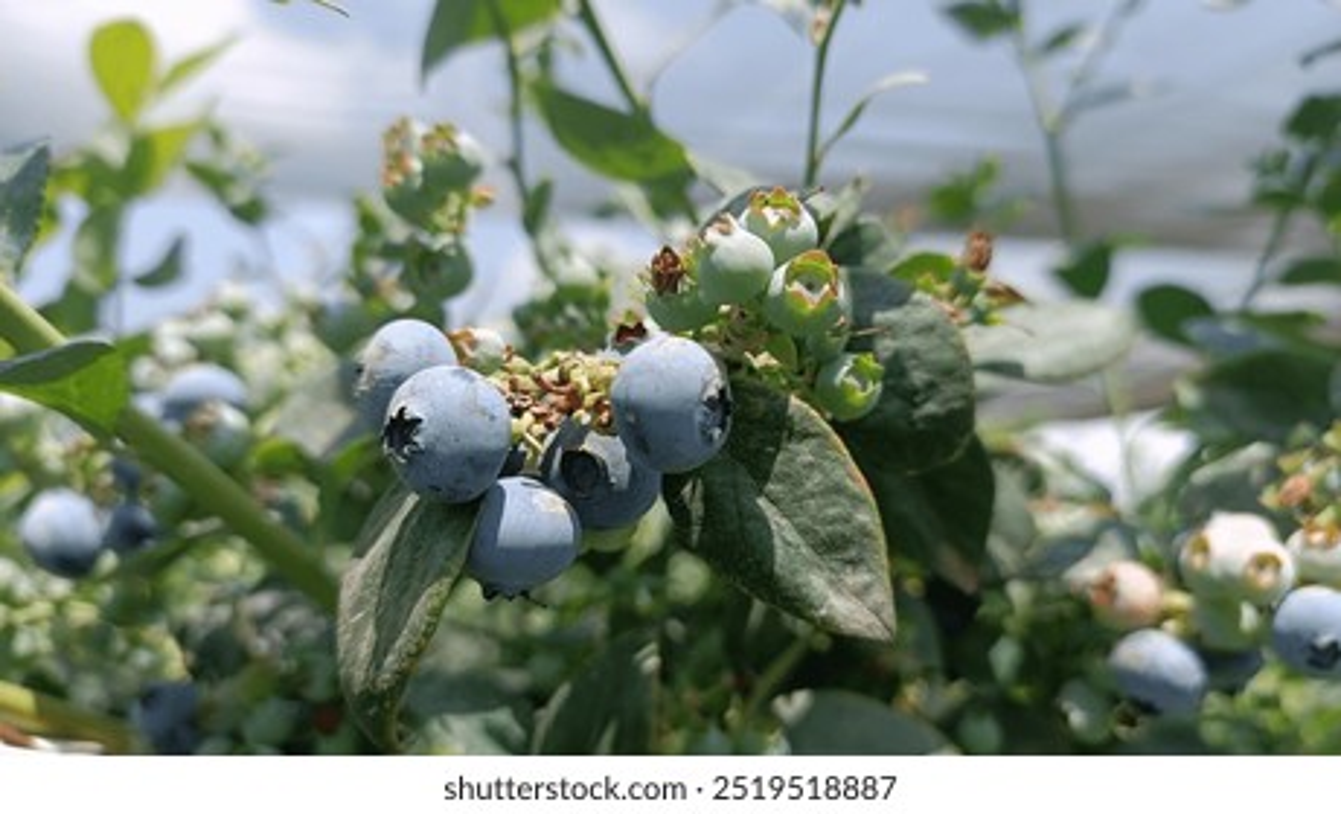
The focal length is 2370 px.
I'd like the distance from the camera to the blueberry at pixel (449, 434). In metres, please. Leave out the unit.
0.272
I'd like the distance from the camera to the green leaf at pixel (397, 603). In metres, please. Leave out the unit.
0.284
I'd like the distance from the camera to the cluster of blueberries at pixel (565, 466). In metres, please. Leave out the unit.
0.284
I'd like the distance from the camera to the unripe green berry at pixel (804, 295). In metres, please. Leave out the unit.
0.286
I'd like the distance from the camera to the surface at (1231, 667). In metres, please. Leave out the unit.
0.389
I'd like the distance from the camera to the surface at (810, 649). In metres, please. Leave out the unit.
0.426
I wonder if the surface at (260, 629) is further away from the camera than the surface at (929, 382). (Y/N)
Y
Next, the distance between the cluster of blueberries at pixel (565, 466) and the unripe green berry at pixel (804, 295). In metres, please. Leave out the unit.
0.035
